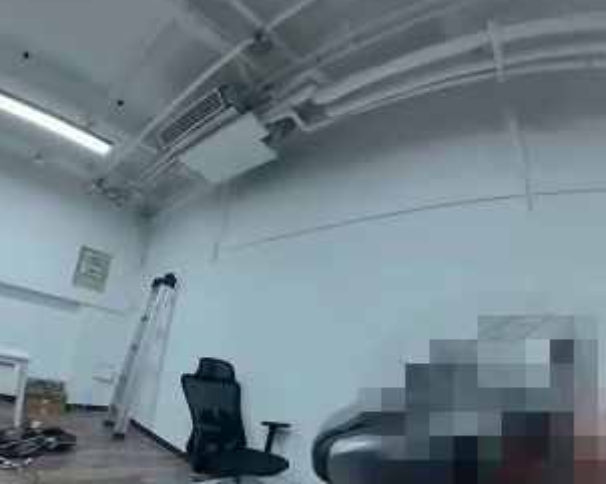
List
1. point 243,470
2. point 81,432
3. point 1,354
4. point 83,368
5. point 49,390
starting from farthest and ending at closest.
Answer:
point 83,368 > point 49,390 > point 81,432 > point 1,354 > point 243,470

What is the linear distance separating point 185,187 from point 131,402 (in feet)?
9.165

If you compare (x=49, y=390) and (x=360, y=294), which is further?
(x=49, y=390)

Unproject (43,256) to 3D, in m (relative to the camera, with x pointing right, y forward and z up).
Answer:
(-3.206, 3.011, 0.038)

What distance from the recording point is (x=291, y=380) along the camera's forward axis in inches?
77.82

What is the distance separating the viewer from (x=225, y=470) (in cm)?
130.4

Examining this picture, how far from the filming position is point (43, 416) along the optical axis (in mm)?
2202

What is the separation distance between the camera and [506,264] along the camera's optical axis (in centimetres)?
160.4

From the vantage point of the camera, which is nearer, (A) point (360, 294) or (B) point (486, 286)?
(B) point (486, 286)

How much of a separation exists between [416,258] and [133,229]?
3.909 metres

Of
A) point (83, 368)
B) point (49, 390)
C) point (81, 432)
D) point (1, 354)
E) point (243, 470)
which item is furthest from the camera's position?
point (83, 368)

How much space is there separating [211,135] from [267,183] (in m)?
0.721

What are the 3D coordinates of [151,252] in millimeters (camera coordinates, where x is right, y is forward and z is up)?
(-2144, 4063, -57)

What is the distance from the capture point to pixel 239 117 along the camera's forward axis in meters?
2.433

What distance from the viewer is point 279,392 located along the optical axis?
6.482ft

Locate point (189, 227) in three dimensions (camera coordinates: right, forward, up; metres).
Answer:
(-1.367, 3.638, 0.219)

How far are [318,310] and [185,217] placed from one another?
2.458 m

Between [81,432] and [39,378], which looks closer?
[81,432]

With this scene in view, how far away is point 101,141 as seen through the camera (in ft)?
8.405

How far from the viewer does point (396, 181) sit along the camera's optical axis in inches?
88.23

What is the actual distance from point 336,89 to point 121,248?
3.529m

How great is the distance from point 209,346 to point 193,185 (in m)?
2.139

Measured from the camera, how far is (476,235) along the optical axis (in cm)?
176.7
